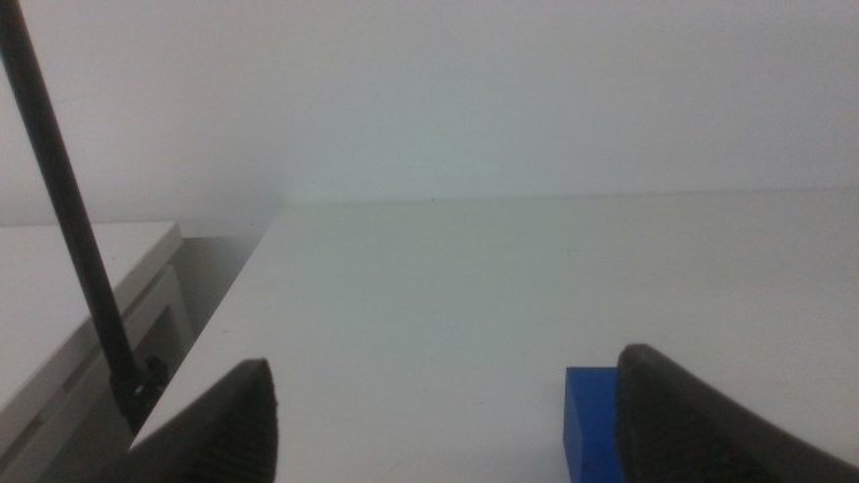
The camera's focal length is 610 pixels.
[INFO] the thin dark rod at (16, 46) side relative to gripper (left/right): left
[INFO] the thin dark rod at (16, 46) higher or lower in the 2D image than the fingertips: higher
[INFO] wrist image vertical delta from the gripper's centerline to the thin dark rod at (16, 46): up 4 centimetres
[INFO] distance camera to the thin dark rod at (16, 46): 37 centimetres
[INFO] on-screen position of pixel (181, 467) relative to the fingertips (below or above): below
